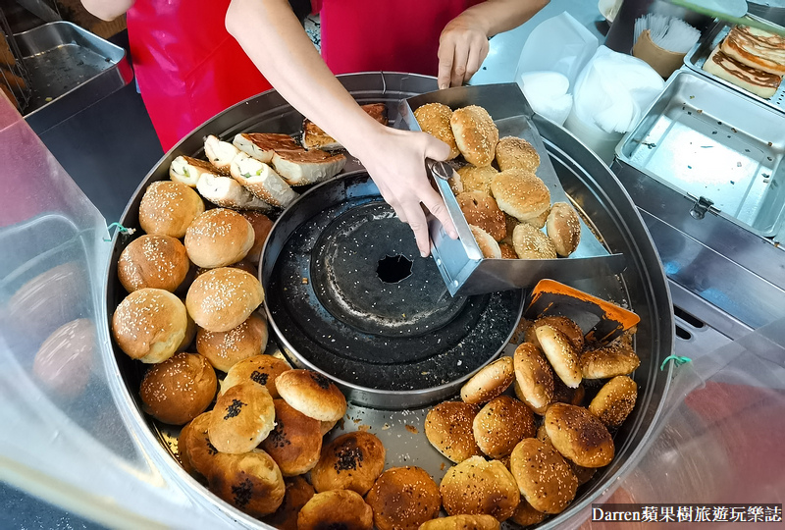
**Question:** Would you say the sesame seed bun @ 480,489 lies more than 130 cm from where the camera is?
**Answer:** no

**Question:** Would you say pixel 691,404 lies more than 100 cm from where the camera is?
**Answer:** no

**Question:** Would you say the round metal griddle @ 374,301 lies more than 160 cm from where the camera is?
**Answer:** no

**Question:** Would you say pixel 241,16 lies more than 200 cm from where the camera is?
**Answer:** no

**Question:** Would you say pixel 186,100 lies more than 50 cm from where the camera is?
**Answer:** yes

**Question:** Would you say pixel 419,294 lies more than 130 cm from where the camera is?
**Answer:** no

